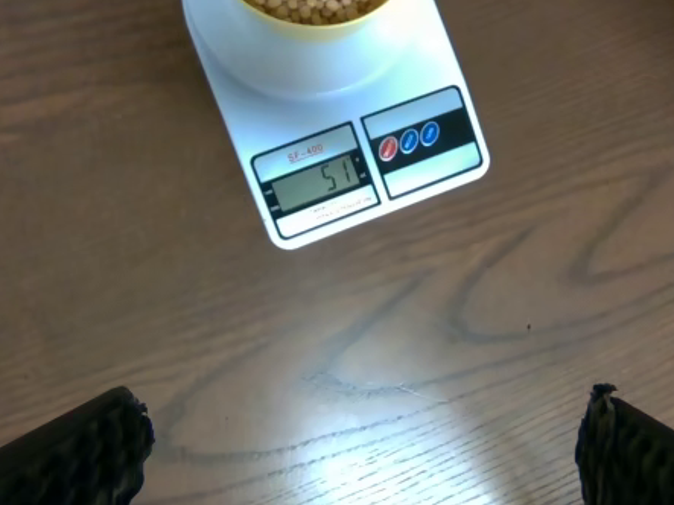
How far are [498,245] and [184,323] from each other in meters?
0.214

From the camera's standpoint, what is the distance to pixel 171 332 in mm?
323

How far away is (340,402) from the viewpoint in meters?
0.327

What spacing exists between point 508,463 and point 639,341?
0.416 feet

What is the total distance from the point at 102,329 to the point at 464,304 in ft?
0.772

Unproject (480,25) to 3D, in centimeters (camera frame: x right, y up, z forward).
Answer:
(9.9, 15.8, 33.5)

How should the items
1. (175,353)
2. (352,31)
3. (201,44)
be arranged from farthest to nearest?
(175,353), (201,44), (352,31)

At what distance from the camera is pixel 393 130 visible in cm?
31.1

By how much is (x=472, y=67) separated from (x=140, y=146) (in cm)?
22.7

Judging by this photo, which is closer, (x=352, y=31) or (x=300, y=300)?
(x=352, y=31)

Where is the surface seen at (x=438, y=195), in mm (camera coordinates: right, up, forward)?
(69, 39, 332)

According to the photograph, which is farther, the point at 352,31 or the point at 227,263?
the point at 227,263

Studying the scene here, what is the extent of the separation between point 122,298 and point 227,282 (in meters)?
0.066

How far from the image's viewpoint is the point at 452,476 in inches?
12.95

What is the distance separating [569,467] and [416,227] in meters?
0.198

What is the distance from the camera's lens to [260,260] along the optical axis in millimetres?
326

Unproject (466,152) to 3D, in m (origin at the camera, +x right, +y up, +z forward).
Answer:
(0.084, 0.065, 0.316)

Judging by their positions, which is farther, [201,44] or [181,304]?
[181,304]

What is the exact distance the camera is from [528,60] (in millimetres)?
336

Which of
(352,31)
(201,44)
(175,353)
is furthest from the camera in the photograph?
(175,353)

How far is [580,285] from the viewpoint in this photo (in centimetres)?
33.5

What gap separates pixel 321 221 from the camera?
31.3 cm

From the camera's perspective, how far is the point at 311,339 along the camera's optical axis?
327mm
